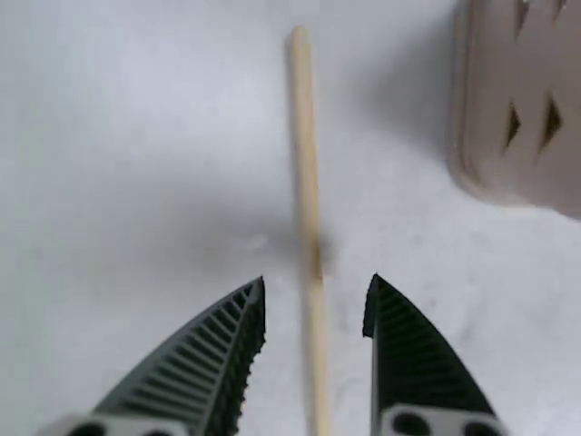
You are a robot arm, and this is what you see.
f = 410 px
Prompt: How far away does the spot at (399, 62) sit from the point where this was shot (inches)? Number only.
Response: 5.7

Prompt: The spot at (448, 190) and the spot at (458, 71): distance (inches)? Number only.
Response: 1.7

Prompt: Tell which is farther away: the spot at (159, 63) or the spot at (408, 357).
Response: spot at (159, 63)

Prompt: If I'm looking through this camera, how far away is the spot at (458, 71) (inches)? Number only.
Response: 5.7

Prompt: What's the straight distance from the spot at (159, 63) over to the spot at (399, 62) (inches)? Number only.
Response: 3.3

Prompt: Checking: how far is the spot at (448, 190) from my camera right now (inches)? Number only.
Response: 6.1

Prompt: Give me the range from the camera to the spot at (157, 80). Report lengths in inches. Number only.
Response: 5.8

